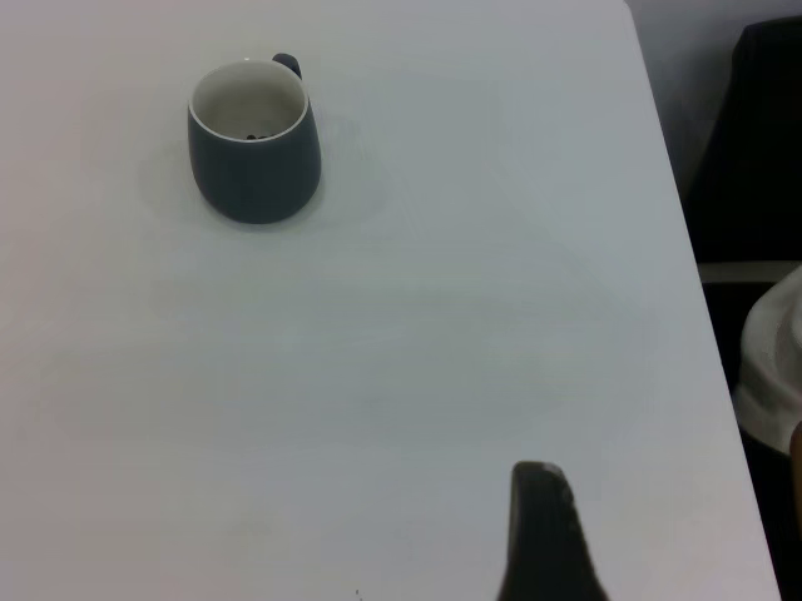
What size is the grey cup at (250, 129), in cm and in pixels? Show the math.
Real size: about 11.4 cm
Opposite edges: (239, 62), (267, 221)
Apparent size = sqrt((267 - 239)^2 + (221 - 62)^2) = 161 px
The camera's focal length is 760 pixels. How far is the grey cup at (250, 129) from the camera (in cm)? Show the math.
Distance = focal length * real size / apparent size = 760 * 11.4 / 161 = 53.8 cm
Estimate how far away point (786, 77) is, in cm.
73.8
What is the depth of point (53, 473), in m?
0.458
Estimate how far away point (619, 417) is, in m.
0.493
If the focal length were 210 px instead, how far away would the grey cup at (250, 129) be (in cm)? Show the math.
Distance = focal length * real size / apparent size = 210 * 11.4 / 161 = 14.9 cm
